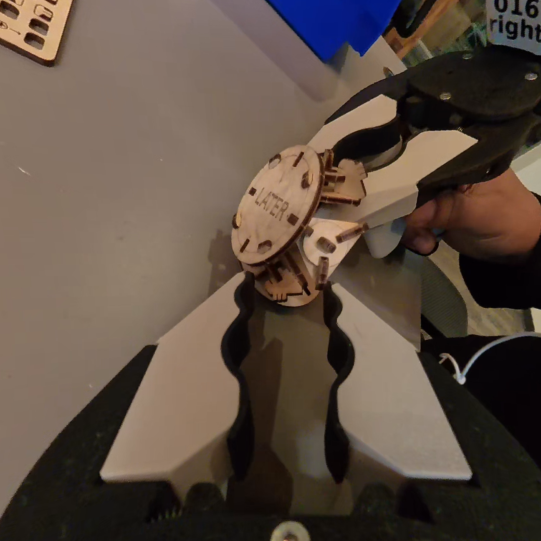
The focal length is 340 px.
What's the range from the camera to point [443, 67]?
Roughly 201 millimeters.

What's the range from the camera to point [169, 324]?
Roughly 139 millimeters.

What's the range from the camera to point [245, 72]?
Roughly 247 millimeters.

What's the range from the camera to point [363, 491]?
Roughly 54 millimeters.

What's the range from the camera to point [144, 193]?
Roughly 160 millimeters.

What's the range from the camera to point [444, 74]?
Roughly 196 millimeters.

